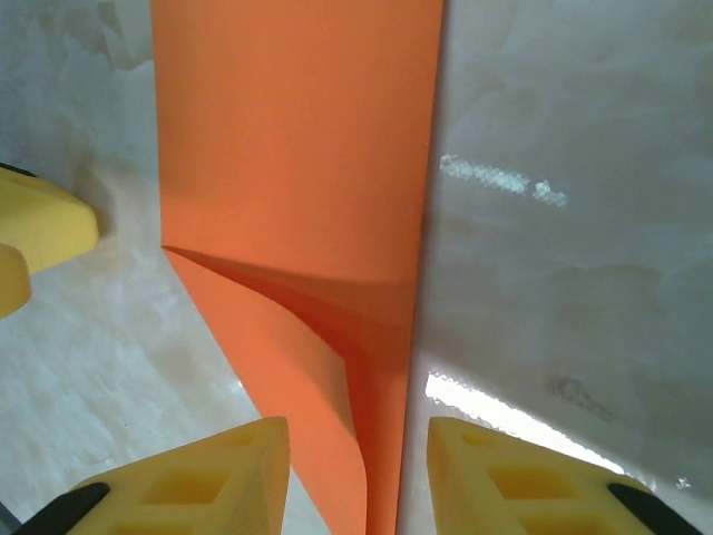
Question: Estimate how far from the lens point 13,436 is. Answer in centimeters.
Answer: Approximately 24.1cm.

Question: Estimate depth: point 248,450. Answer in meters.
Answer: Roughly 0.074m.

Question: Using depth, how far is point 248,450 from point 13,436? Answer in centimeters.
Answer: It's about 24.7cm.

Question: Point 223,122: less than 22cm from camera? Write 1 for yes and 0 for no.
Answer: 1

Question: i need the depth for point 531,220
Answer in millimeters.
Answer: 95mm, roughly.

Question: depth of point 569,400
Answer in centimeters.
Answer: The camera is 9.8cm from point 569,400.

